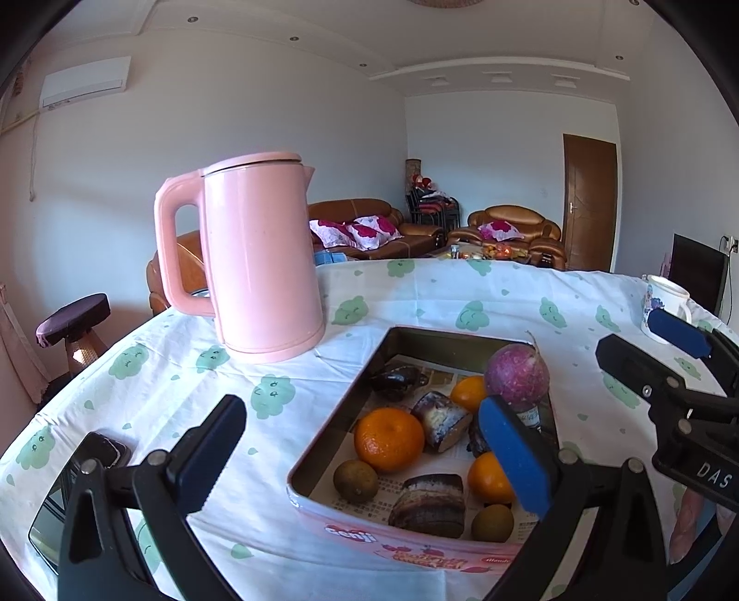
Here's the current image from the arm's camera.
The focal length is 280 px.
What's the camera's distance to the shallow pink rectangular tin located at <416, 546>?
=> 96mm
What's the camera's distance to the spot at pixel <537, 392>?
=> 162mm
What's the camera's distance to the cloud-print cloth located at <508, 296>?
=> 402mm
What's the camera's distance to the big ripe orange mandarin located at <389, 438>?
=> 163mm
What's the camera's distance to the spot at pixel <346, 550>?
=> 121mm
